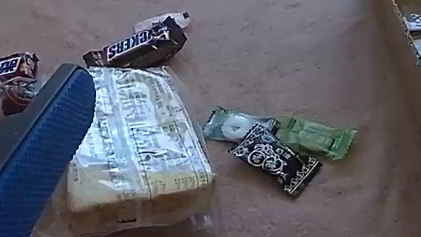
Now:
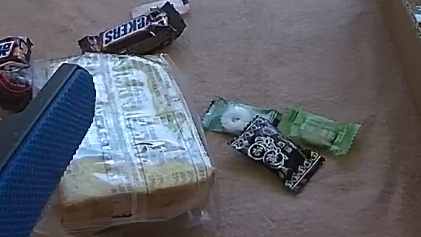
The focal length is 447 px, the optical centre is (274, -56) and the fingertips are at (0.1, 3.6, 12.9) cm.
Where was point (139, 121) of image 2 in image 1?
[142, 131]
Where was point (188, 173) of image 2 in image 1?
[190, 179]
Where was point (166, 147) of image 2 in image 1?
[168, 155]
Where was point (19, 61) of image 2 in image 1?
[26, 76]
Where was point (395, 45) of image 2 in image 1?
[390, 52]
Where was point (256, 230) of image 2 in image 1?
[258, 233]
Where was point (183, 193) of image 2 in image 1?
[185, 198]
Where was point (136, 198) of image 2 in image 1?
[140, 203]
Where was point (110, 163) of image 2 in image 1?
[115, 171]
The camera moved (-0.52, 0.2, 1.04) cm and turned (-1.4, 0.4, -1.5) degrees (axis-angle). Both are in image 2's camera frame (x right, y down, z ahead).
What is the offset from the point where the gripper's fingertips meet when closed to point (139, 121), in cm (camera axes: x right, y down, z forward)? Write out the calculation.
Match in image 1: (142, 131)
Lens distortion: too large to triangulate
Depth by eye ~ 20.6 cm
Right of the camera ~ -6.8 cm
Down from the camera ~ 9.0 cm
Offset = (right, down, depth) - fingertips = (-6.8, 9.0, 20.6) - (0.1, 3.6, 12.9) = (-6.9, 5.4, 7.7) cm
If I closed now, would that point be between the fingertips? no
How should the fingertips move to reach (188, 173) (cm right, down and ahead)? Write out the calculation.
Match in image 1: (190, 179)
Lens distortion: too large to triangulate
Depth by eye ~ 18.4 cm
Right of the camera ~ -3.9 cm
Down from the camera ~ 10.5 cm
Offset = (right, down, depth) - fingertips = (-3.9, 10.5, 18.4) - (0.1, 3.6, 12.9) = (-4.0, 6.9, 5.5) cm
If I closed now, would that point be between the fingertips? no
